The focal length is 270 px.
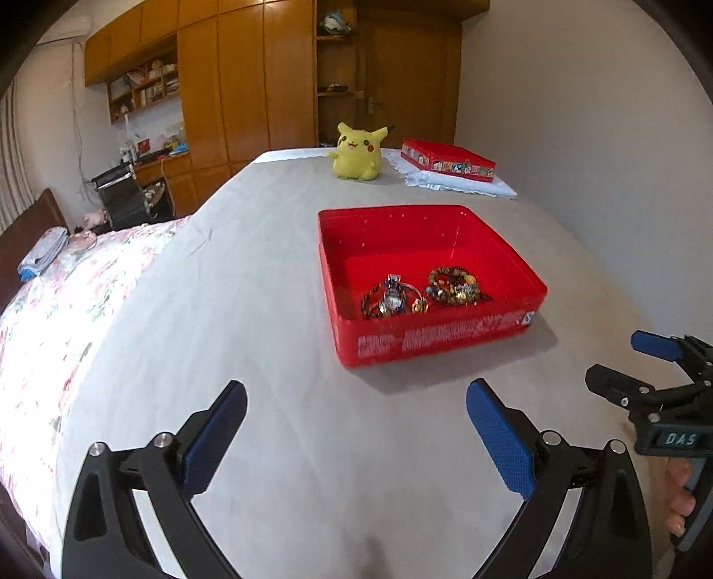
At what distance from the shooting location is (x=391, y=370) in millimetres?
267

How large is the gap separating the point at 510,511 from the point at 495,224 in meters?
0.537

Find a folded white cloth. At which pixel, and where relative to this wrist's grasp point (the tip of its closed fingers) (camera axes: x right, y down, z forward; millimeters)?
(464, 185), offset (296, -358, 531)

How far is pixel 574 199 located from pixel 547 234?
33.06 inches

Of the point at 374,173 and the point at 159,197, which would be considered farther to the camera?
the point at 159,197

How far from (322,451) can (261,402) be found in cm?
7.6

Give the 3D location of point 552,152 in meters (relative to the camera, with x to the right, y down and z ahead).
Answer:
(1.066, -0.815, 1.028)

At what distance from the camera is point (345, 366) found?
0.882 feet

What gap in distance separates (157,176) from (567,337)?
2.806m

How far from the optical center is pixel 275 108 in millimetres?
1600

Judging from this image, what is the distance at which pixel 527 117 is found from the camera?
3.728 feet

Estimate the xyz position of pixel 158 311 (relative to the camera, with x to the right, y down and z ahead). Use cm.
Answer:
(-28.3, 1.3, 31.8)

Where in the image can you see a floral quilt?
[58,303]

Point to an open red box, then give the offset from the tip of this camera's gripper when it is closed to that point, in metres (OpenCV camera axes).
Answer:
[437,343], offset (0.083, 0.007, 0.138)

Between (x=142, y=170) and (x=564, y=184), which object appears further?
(x=142, y=170)

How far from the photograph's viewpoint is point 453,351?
0.283 m

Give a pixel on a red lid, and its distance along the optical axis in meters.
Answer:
[448,160], 0.663 meters

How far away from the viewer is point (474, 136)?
1885 mm

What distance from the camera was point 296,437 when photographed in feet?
0.699

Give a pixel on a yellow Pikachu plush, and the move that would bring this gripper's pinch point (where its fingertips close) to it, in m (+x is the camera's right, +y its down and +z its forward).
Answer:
(359, 152), offset (0.008, -0.411, 0.478)

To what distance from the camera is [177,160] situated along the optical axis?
1738 millimetres
